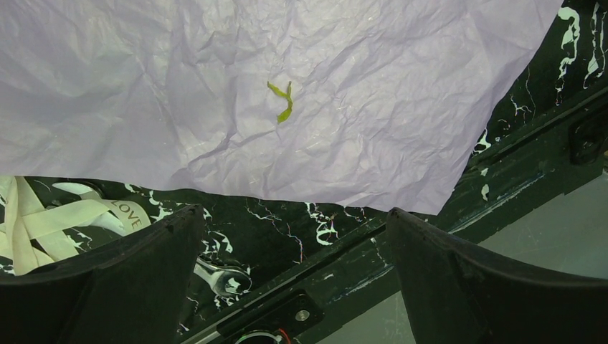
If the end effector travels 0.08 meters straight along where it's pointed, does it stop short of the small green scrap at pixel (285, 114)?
Yes.
